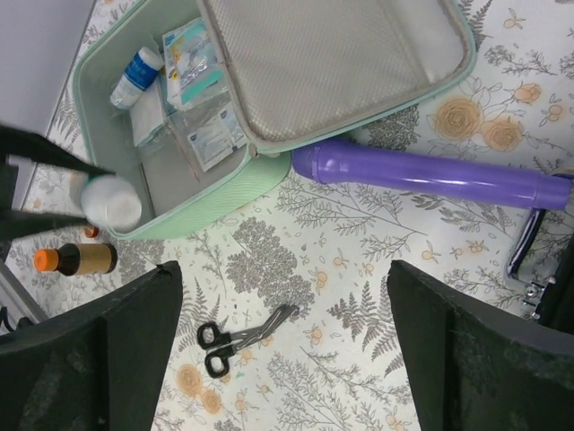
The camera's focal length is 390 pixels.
<question>i need the depth for the scissors
Answer in a sentence.</question>
<answer>The image puts the scissors at a depth of 46.3 centimetres.</answer>
<question>For my lab report, what is the width of the purple tube? Answer in a sentence.</question>
<answer>Side to side, the width of the purple tube is about 3.0 centimetres.</answer>
<question>Range to the orange cap at <47, 255>? Answer in a sentence.</question>
<answer>Relative to the camera, the orange cap at <47, 255> sits at a depth of 48.5 centimetres.</answer>
<question>Say the depth of the purple tube. Answer in a sentence.</question>
<answer>Looking through the camera, the purple tube is about 36.2 centimetres away.</answer>
<question>Give an estimate of the overall length of the purple tube. Answer in a sentence.</question>
<answer>Along its longest axis, the purple tube measures 23.0 centimetres.</answer>
